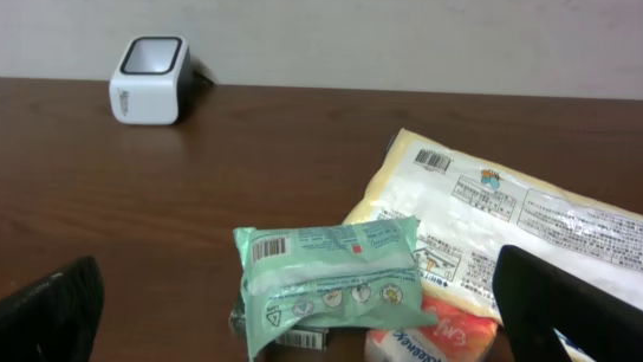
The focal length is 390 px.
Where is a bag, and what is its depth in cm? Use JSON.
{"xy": [507, 220], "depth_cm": 26.6}
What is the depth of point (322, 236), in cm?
25.2
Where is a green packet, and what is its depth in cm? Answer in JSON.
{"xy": [330, 284], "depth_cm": 22.7}
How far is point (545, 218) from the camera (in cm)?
26.4
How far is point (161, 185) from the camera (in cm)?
40.3
